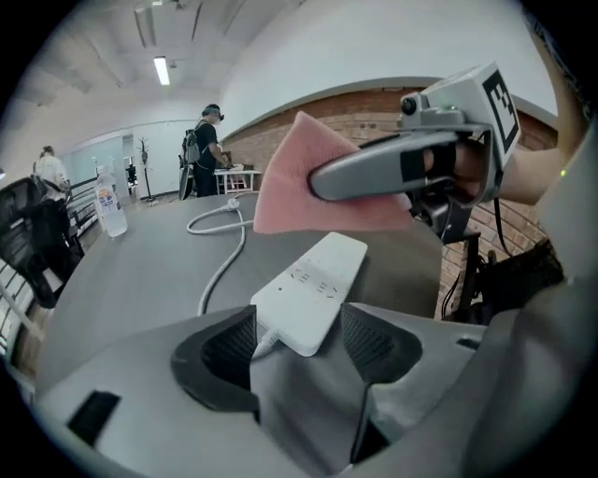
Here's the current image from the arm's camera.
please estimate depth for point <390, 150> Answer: 83 mm
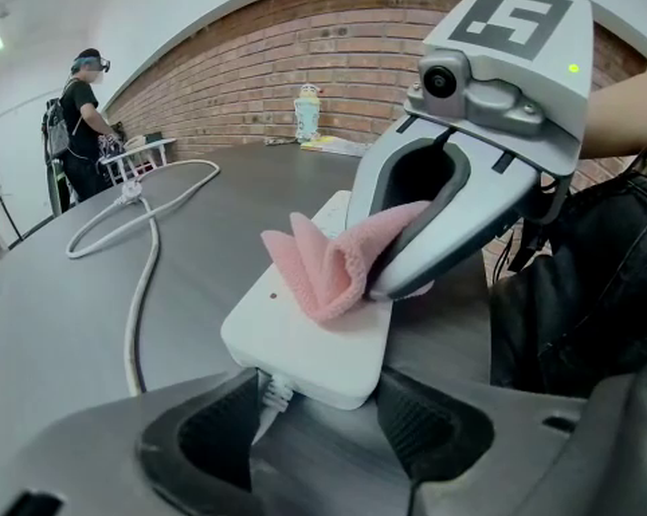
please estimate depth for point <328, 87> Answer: 687 mm
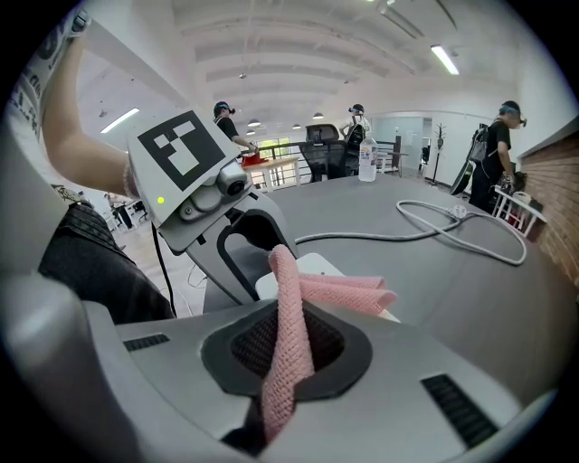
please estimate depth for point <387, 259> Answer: 173 mm
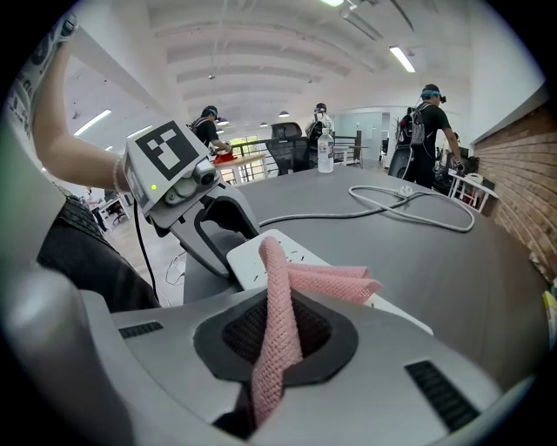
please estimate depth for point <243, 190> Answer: 490 mm
